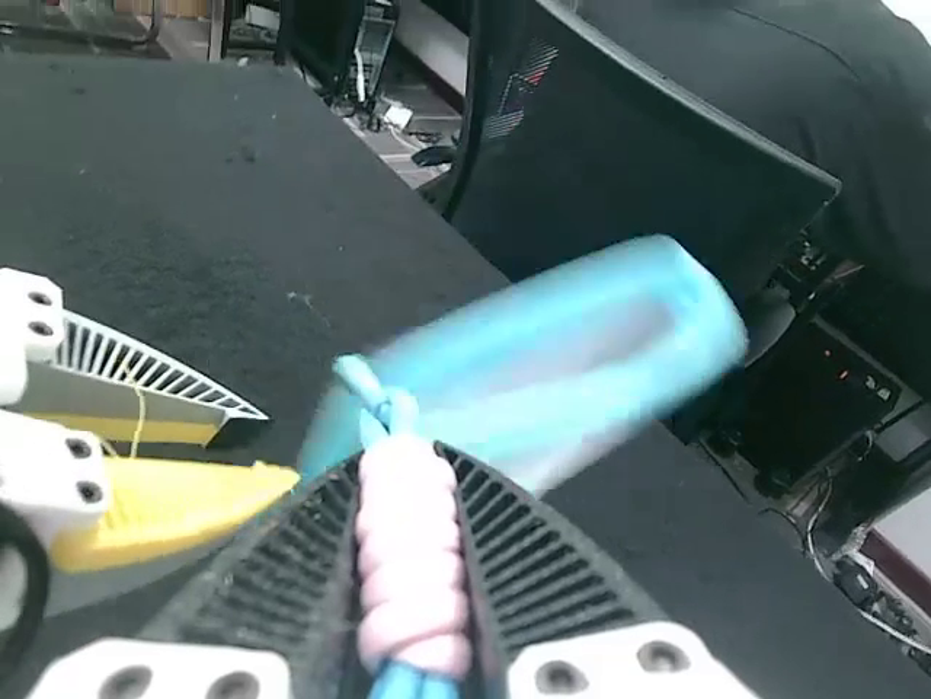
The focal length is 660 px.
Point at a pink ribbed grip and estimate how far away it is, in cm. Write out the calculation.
Position in the image: (412, 568)
Edge pixels: (360, 557), (460, 556)
Size in pixels = sqrt((460 - 360)^2 + (557 - 556)^2) = 100 px
Actual size: about 1.6 cm
Distance from the camera = focal length * actual size / size in pixels = 660 * 1.6 / 100 = 10.6 cm
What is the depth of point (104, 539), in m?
0.131
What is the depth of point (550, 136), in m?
0.690
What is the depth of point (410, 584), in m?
0.098
